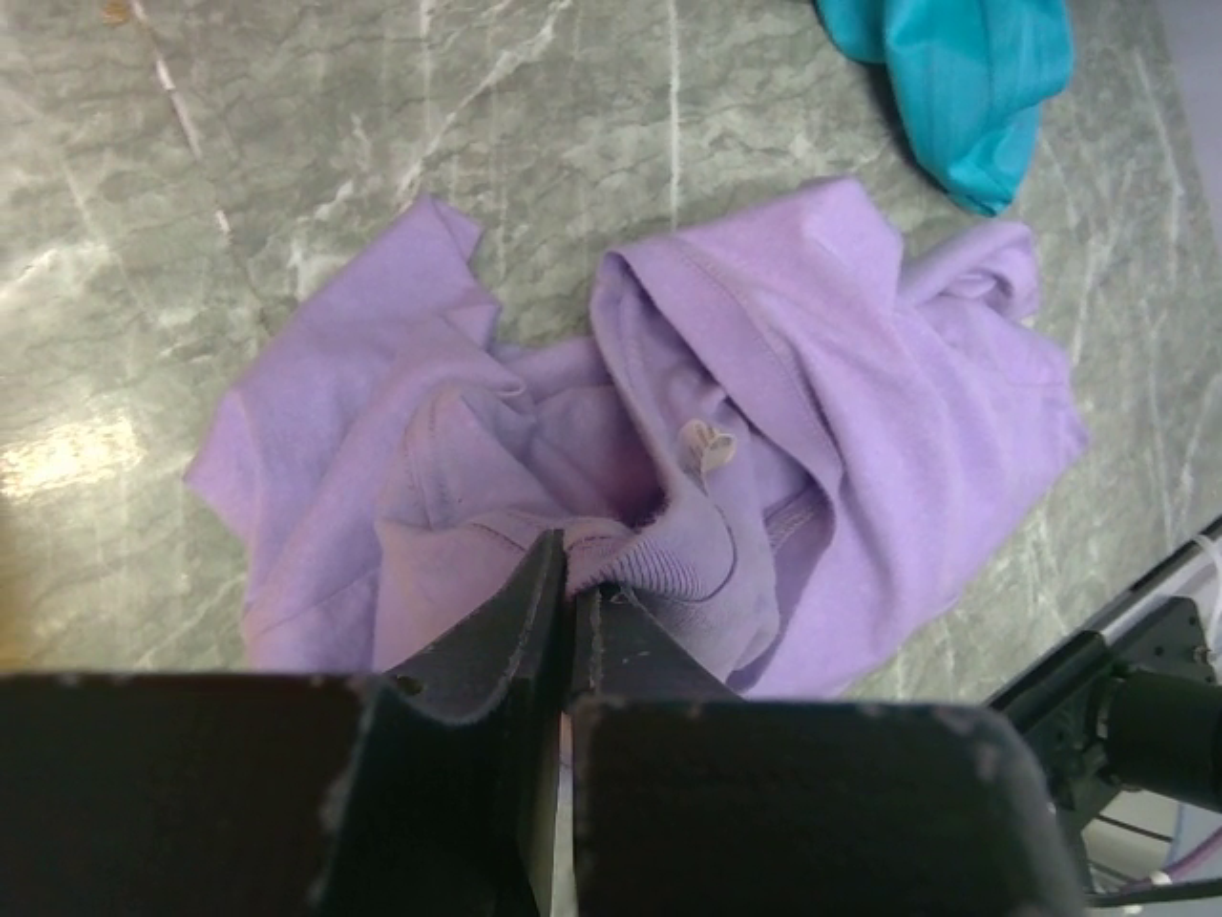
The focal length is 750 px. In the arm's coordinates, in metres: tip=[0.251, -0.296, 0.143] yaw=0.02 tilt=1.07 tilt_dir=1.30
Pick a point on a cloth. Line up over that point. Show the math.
Cloth: at (799, 428)
Going straight down, the gripper lands at: (500, 550)
Gap right in the picture ≈ 0.106 m
Gap up in the picture ≈ 0.042 m
Picture right, in the arm's axes = (cos(yaw), sin(yaw)) = (cos(0.02), sin(0.02)) = (1.000, 0.020)
Picture up, in the arm's axes = (-sin(yaw), cos(yaw)) = (-0.020, 1.000)
Move = gap right × picture right + gap up × picture up = 0.106 × (1.000, 0.020) + 0.042 × (-0.020, 1.000) = (0.105, 0.044) m
Target = tip + move = (0.251, -0.296) + (0.105, 0.044) = (0.356, -0.252) m
Length of the move = √(0.105² + 0.044²) = 0.114 m
Lined up to begin with (within 0.02 m)? 0.114 ≥ 0.02, so no
